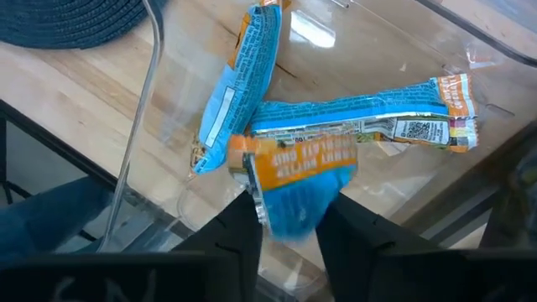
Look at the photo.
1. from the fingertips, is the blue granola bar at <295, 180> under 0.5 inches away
no
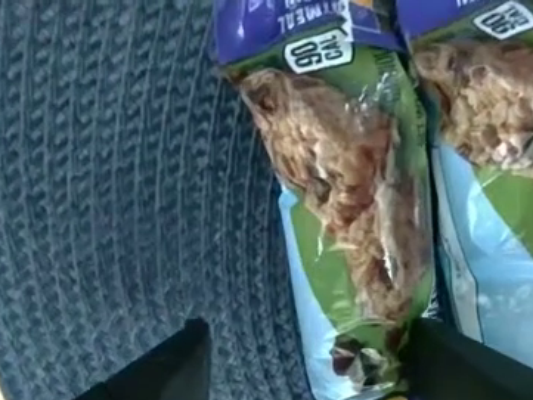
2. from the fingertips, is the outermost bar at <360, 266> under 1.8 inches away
yes
